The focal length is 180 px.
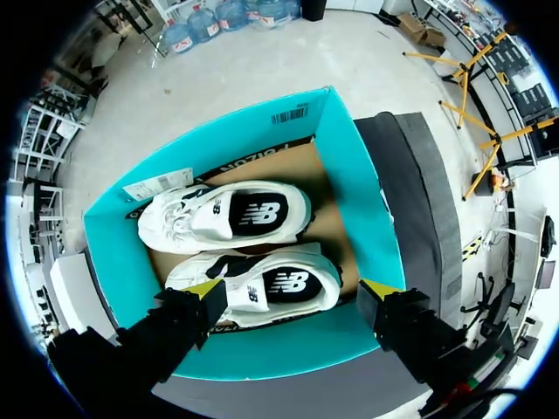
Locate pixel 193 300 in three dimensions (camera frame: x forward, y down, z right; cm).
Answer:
(6.6, 3.8, -4.4)

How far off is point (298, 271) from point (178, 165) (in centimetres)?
21.6

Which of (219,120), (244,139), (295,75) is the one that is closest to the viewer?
(219,120)

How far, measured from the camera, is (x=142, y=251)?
10.94 inches

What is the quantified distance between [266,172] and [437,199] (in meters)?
0.354

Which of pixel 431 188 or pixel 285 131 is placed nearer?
pixel 285 131

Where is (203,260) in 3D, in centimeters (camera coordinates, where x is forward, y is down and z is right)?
(25.2, 7.0, -13.6)

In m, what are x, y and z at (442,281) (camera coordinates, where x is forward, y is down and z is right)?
(0.303, 0.157, 0.352)

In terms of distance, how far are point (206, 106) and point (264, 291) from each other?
137.4cm

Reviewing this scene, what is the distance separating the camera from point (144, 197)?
0.225 meters

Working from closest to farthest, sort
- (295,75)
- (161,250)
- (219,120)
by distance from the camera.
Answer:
(219,120), (161,250), (295,75)

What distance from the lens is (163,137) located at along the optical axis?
1071 millimetres

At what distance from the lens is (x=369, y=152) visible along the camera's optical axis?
0.304m

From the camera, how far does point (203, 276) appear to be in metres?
0.234

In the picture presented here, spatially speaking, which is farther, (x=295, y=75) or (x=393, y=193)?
(x=295, y=75)

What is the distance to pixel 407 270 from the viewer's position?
0.995ft

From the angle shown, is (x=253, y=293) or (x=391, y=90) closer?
(x=253, y=293)

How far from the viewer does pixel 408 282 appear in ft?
0.995

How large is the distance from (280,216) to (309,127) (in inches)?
4.99

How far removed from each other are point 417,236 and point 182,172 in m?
0.422

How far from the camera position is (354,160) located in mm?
174

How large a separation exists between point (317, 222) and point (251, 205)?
111 mm

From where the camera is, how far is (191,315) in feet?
0.202
